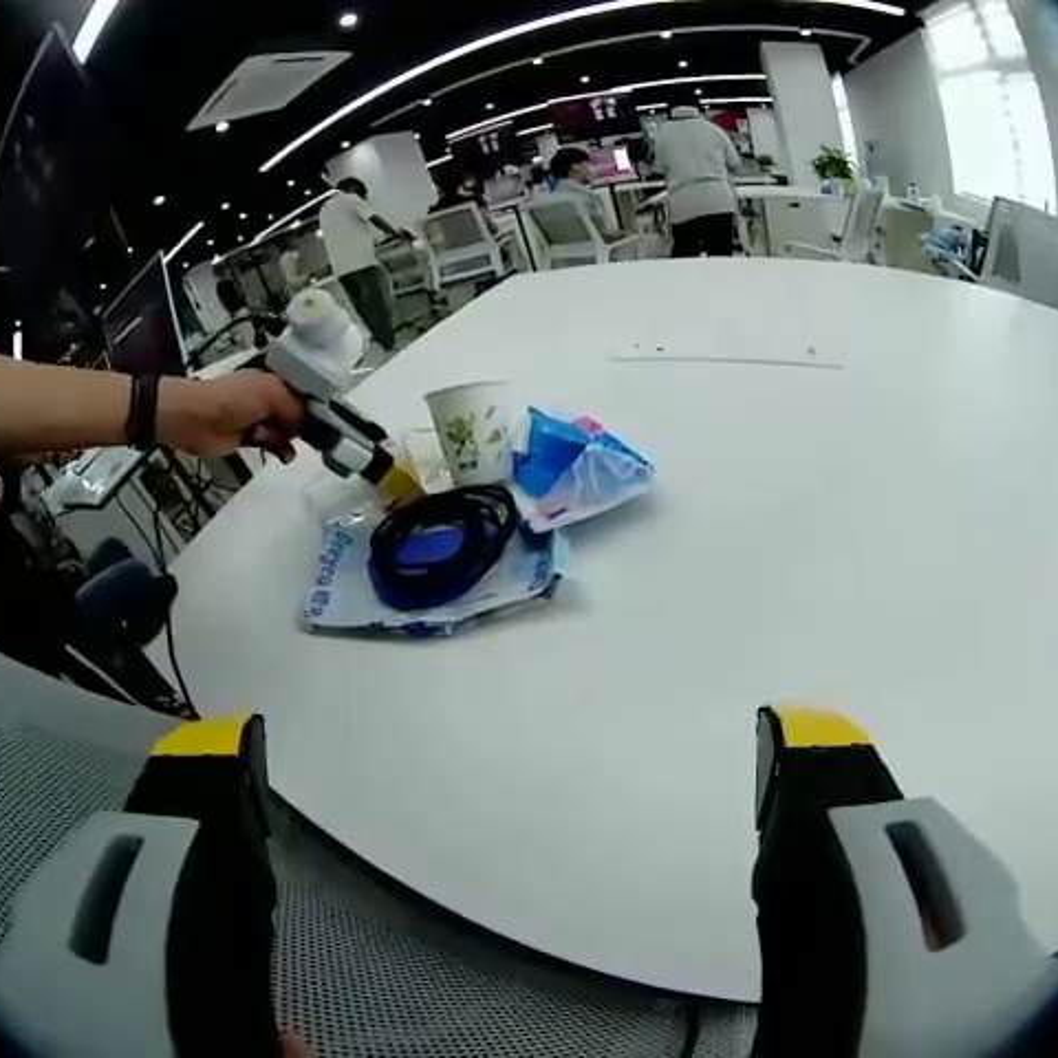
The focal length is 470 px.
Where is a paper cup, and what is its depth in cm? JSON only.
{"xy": [470, 413], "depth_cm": 35.0}
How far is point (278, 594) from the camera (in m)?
0.381
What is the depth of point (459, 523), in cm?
36.0
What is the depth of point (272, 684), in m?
0.301
